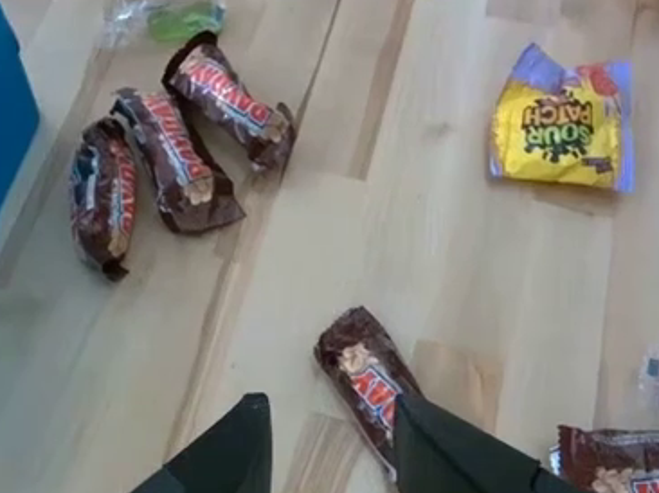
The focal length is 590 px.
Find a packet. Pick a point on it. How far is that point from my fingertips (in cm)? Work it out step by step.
Where the fingertips would meet: at (334, 418), depth ≈ 11.0 cm
Packet: at (560, 121), depth ≈ 30.3 cm
Forward = object depth − fingertip depth = 30.3 − 11.0 = 19.3 cm
Right of the fingertips ≈ 13.7 cm
Down from the fingertips ≈ -12.1 cm
Straight-line distance = √(forward² + right² + down²) = √(19.3² + 13.7² + (-12.1)²) = 26.6 cm
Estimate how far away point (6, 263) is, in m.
0.302
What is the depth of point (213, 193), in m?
0.297
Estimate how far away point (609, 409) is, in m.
0.270
